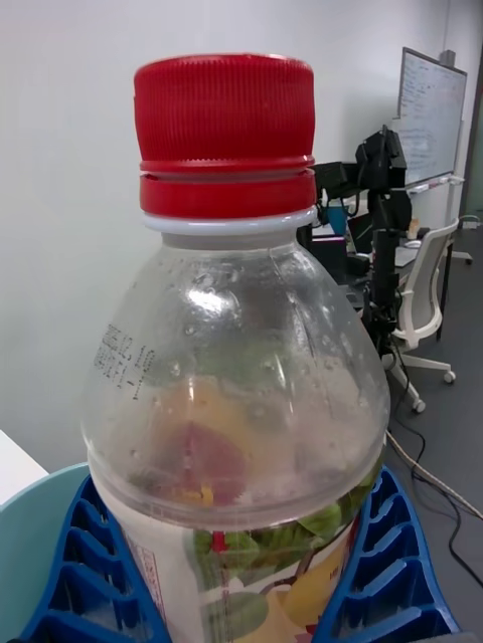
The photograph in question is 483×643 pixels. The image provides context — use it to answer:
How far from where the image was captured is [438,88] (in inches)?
125.28

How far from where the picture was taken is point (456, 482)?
62.35 inches

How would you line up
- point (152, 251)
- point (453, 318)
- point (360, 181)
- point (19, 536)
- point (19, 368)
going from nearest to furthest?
1. point (19, 536)
2. point (360, 181)
3. point (19, 368)
4. point (152, 251)
5. point (453, 318)

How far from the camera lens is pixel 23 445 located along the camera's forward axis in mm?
1384

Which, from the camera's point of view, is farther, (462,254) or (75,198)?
(462,254)

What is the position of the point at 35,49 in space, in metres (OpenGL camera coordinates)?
(-0.604, 0.826, -1.168)

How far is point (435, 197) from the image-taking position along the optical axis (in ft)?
12.85

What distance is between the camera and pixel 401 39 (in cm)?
315.7

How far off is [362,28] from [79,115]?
233.2cm

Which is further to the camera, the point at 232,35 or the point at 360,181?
the point at 232,35

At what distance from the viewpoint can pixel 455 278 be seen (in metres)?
3.80

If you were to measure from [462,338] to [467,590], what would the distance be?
1856 mm

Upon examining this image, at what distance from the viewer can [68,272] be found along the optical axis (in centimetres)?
138.5

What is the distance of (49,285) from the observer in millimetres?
1343

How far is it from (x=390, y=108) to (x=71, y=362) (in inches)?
126.69

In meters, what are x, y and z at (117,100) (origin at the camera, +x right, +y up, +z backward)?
(-0.429, 0.801, -1.396)

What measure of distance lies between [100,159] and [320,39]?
171.5 cm
